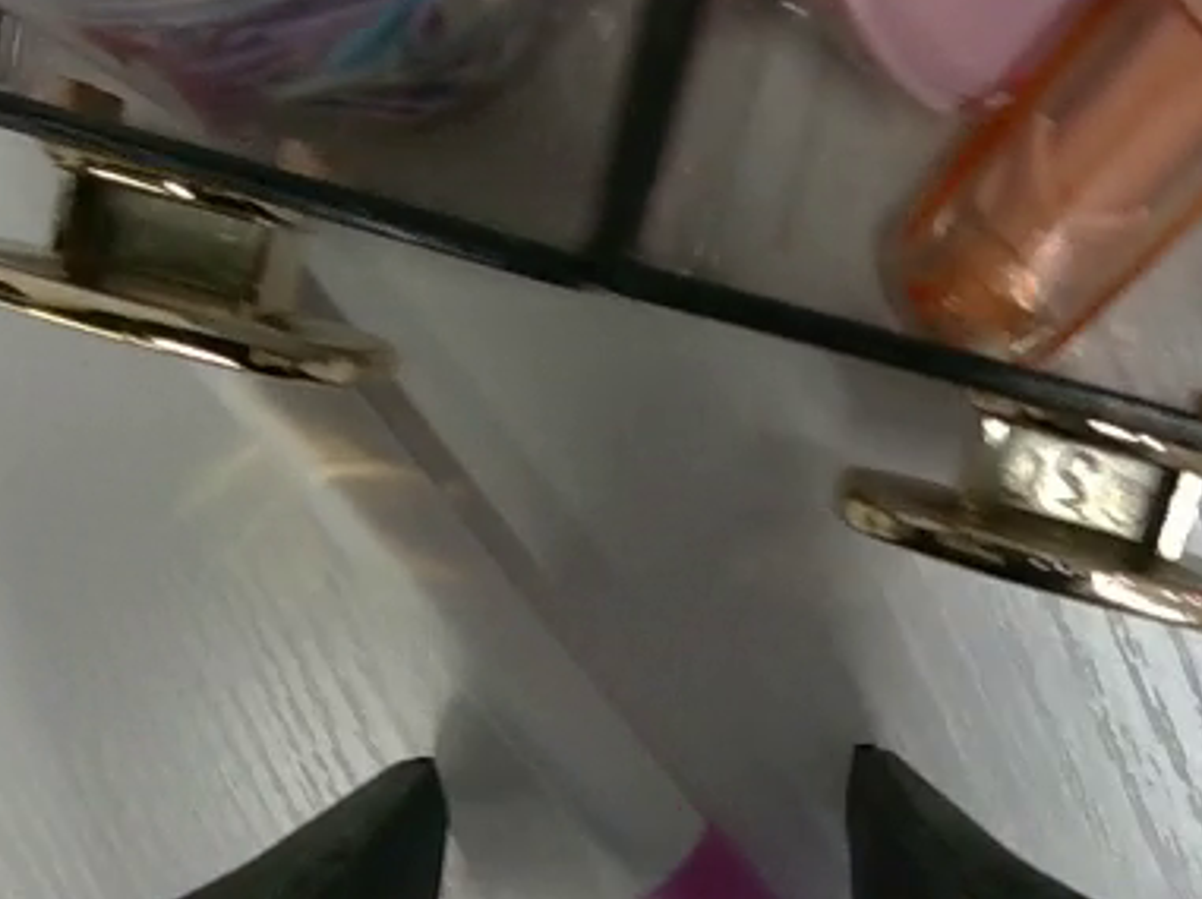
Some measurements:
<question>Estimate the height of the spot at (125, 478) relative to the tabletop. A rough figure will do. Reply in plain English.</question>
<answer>Its height is 0 cm.</answer>
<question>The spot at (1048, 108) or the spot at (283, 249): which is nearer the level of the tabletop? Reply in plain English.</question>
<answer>The spot at (1048, 108) is lower.</answer>
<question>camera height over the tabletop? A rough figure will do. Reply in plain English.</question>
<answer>It's 15 cm up.</answer>
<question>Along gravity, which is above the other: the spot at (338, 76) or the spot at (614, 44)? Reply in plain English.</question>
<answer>It's the spot at (338, 76).</answer>
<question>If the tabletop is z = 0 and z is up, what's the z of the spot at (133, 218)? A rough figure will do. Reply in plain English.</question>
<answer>It's 4 cm up.</answer>
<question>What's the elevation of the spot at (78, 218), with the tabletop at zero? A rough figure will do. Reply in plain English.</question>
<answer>It's 4 cm up.</answer>
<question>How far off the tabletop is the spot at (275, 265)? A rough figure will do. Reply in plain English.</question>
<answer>It's 4 cm up.</answer>
